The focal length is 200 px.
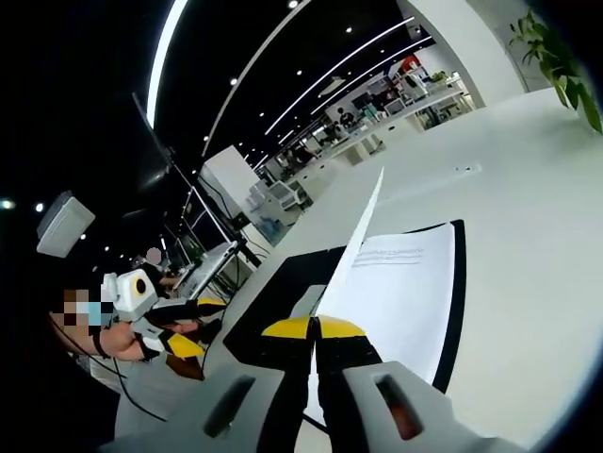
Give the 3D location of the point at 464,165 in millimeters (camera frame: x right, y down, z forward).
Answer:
(355, -152, 340)

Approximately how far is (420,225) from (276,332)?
314mm

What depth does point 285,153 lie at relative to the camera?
5.378 metres

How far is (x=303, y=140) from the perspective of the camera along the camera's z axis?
5532mm

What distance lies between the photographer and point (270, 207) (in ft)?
12.948

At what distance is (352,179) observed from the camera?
87.2 centimetres

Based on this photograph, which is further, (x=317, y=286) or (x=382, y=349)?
(x=317, y=286)

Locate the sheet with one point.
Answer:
(341, 272)

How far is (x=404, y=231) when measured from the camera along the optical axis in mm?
331

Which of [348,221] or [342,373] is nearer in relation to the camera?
[342,373]

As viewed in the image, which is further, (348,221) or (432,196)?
(348,221)

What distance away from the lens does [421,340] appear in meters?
0.153

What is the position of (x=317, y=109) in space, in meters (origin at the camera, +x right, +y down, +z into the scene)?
(0.215, -3.908, 5.562)

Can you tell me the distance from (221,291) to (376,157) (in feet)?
5.548

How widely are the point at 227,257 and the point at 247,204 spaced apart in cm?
403.7

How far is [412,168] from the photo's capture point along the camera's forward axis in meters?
0.533

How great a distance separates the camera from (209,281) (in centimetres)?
55.8

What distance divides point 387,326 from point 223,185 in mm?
4699
